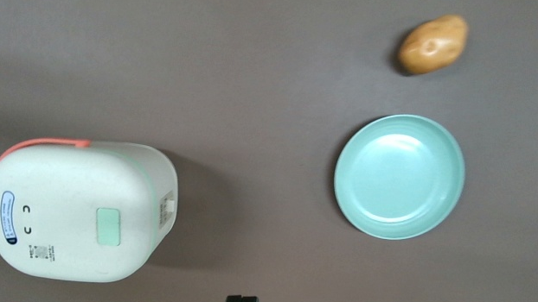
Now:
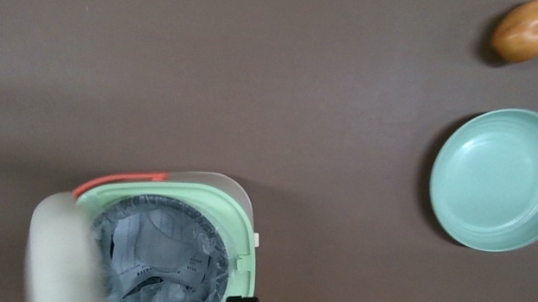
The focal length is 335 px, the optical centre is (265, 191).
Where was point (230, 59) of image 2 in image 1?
[169, 47]
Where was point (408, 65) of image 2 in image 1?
[327, 66]
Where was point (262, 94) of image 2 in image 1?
[196, 81]
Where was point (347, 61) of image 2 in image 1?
[272, 58]
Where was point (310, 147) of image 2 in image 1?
[235, 132]
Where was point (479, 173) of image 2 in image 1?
[382, 169]
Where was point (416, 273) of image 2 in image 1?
[322, 251]
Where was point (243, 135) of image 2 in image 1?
[177, 116]
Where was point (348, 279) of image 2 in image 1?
[262, 250]
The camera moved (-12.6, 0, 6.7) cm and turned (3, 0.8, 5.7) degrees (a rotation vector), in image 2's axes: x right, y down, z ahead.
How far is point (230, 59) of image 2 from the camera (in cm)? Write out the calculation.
In image 1: (169, 47)
Lens distortion: small
With the camera's turn undone = (169, 47) rotated by (-3, -0.8, -5.7) degrees = (153, 77)
Disparity in x = 153 − 230 = -77 px
Pixels from centre = 153 − 265 = -112 px
Depth = (focal length × move right − pixels from centre × move ahead) / disparity = (335 × (-12.6) − (-112) × 6.7) / (-77) = (-4221 − (-750.4)) / (-77) = -3470.6 / (-77) = 45.1 cm
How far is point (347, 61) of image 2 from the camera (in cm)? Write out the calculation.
In image 1: (272, 58)
Lens distortion: small
With the camera's turn undone = (272, 58) rotated by (-3, -0.8, -5.7) degrees = (255, 78)
Disparity in x = 255 − 347 = -92 px
Pixels from centre = 255 − 265 = -10 px
Depth = (focal length × move right − pixels from centre × move ahead) / disparity = (335 × (-12.6) − (-10) × 6.7) / (-92) = (-4221 − (-67)) / (-92) = -4154 / (-92) = 45.2 cm
